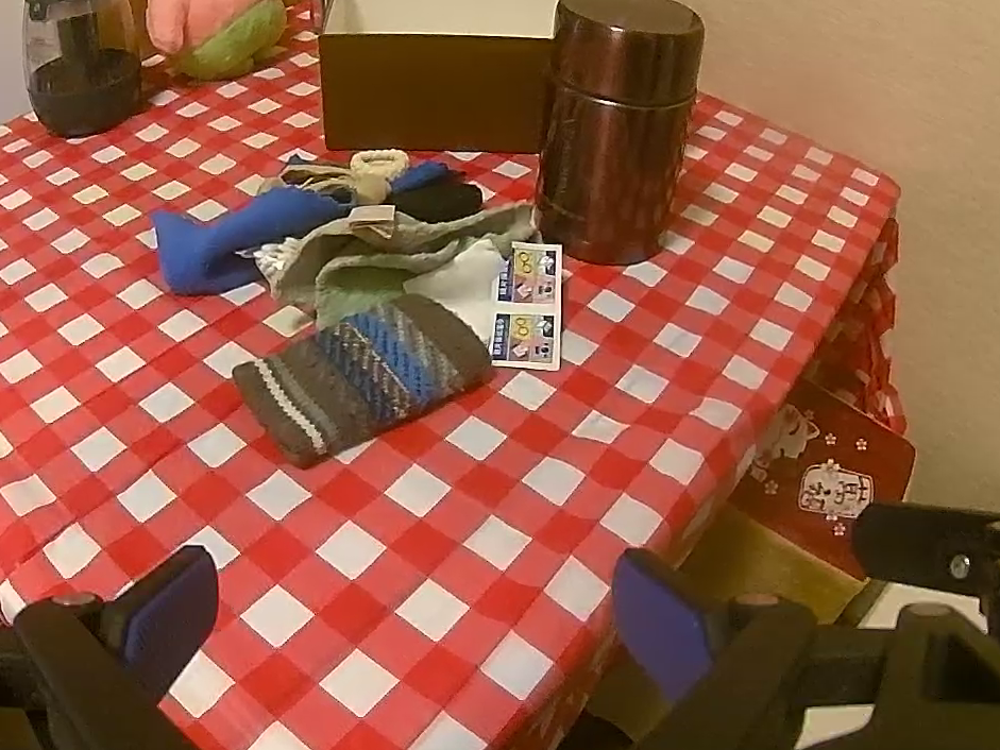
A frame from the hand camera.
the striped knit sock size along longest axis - 14.6 centimeters
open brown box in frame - yes
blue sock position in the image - (226, 242)
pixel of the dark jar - (80, 56)
